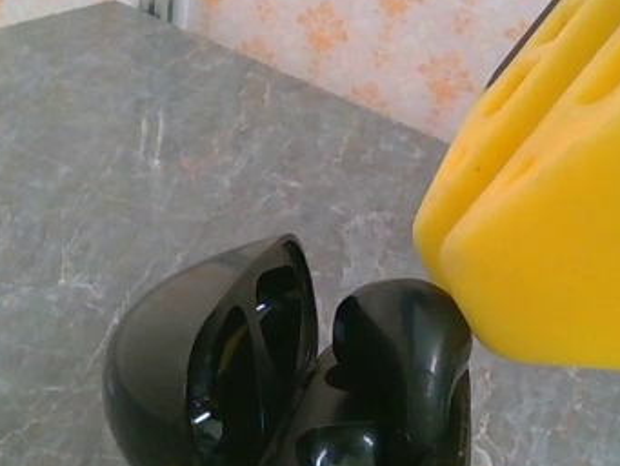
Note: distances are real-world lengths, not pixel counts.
From the point at (470, 237) to the point at (15, 199) it is 442 mm.
The estimated distance from the point at (380, 19) to the point at (390, 423) is 663 mm.
Of the point at (362, 395) and the point at (380, 19), the one nearer the lens is the point at (362, 395).
Ranking the point at (390, 423) and the point at (400, 90) by depth, the farther comes out as the point at (400, 90).
Along the camera's viewing axis, the point at (15, 199) is 468 mm out.
From the lens, the point at (470, 237) is about 77 mm away.
The point at (486, 328) appears at a camera distance of 80 mm.
